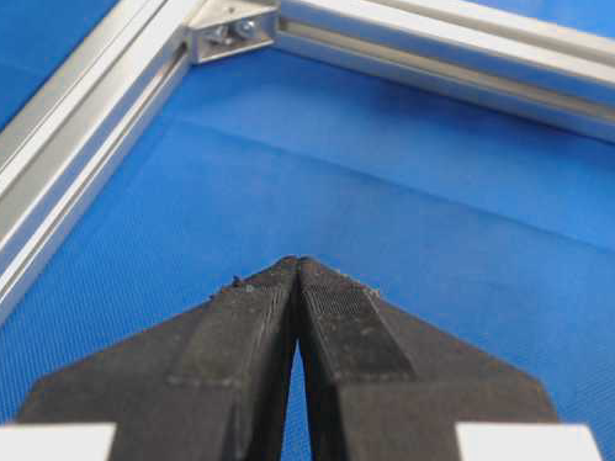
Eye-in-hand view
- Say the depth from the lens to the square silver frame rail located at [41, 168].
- 28 cm.
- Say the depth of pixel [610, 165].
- 32 cm.
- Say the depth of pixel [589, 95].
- 31 cm.
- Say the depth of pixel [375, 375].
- 8 cm.
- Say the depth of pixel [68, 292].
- 26 cm.
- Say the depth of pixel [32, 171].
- 28 cm.
